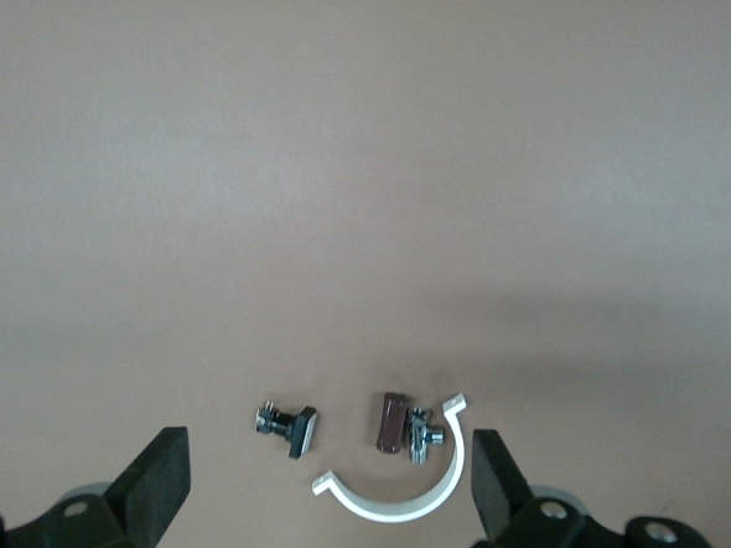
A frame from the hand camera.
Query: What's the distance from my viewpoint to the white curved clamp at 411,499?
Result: 56 cm.
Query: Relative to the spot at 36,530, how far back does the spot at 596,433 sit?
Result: 44 cm.
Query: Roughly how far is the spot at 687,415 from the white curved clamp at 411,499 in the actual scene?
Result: 32 cm.
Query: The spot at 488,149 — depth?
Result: 52 cm.
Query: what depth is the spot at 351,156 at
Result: 52 cm.
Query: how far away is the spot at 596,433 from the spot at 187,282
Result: 49 cm.
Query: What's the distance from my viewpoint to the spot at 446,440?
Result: 55 cm.
